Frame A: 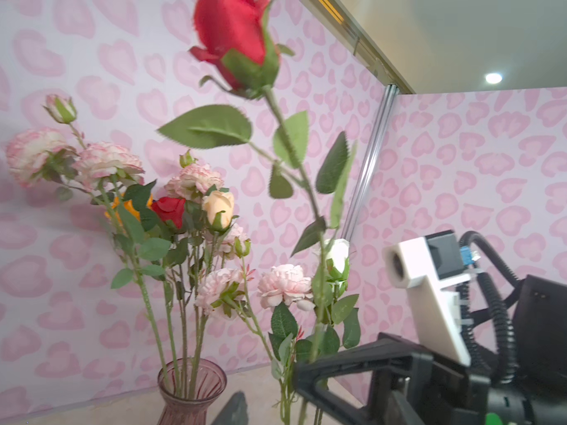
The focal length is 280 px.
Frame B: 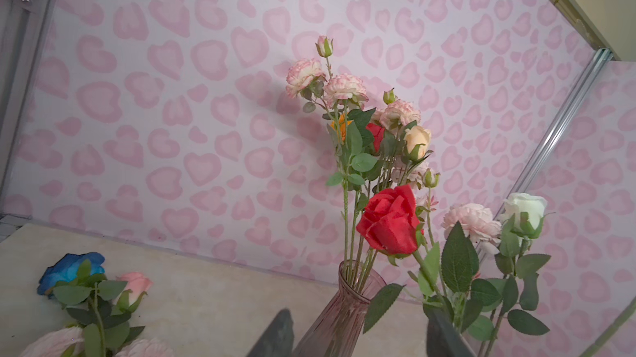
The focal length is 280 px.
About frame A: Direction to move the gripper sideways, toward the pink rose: left.
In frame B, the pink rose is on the left.
